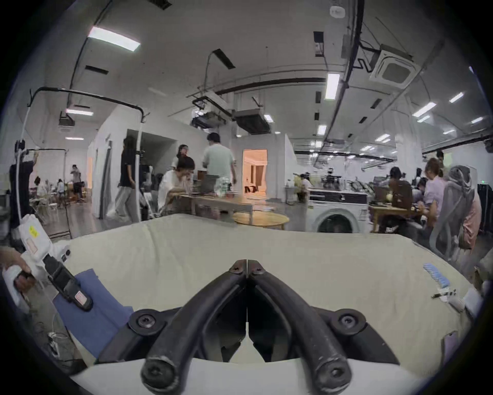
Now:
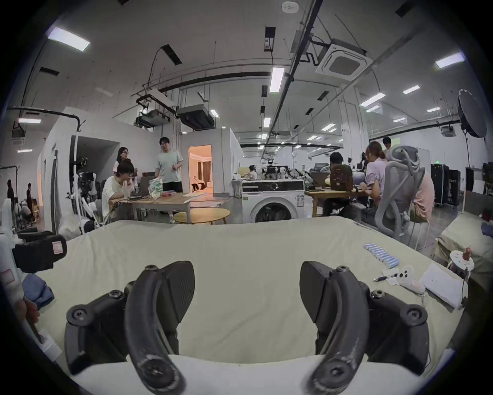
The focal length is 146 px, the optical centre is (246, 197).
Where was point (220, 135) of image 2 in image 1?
[275, 140]
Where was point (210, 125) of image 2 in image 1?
[265, 129]
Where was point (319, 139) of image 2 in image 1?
[372, 150]
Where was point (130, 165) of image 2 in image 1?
[191, 162]
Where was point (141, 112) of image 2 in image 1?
[197, 113]
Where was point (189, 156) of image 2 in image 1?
[243, 159]
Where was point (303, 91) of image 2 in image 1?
[357, 99]
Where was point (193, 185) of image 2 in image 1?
[245, 187]
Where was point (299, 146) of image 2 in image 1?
[353, 157]
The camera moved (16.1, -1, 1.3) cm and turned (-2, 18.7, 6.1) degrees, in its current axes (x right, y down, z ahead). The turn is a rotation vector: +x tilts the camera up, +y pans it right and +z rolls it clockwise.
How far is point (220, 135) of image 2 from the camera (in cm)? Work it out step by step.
Match in image 1: (275, 140)
Lens distortion: small
With the camera's turn undone = (275, 140) rotated by (2, -18.7, -6.1) degrees = (220, 134)
Disparity in y = 134 - 135 = -1 px, too small to triangulate
Estimated depth ≈ 595.0 cm
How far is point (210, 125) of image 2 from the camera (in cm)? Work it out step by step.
Match in image 1: (265, 129)
Lens distortion: too large to triangulate
Estimated depth ≈ 561.8 cm
